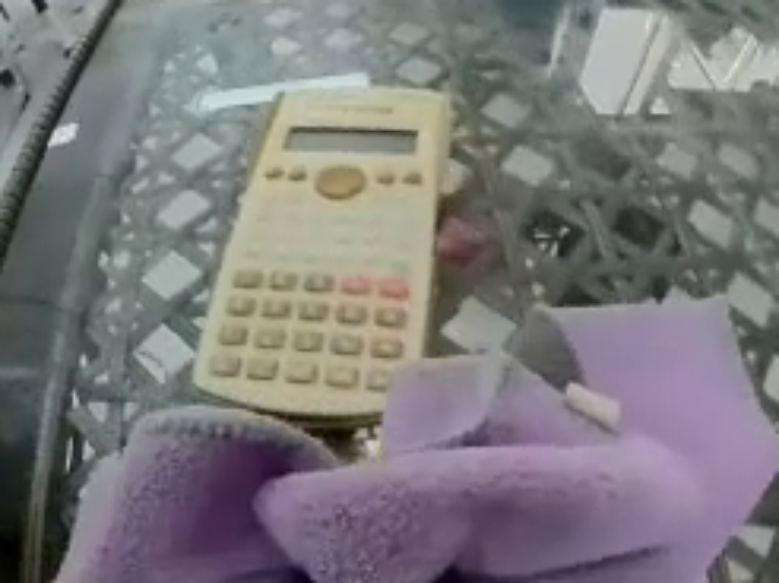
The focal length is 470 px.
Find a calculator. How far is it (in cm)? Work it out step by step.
Position in the image: (327, 248)
Opposite edges: (236, 222), (436, 274)
Size in pixels = sqrt((436 - 236)^2 + (274 - 222)^2) = 207 px
Real size ≈ 7.4 cm
Distance from the camera = focal length * real size / size in pixels = 470 * 7.4 / 207 = 16.8 cm
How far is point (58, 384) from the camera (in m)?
0.17
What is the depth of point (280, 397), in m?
0.14
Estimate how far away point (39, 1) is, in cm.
133.9
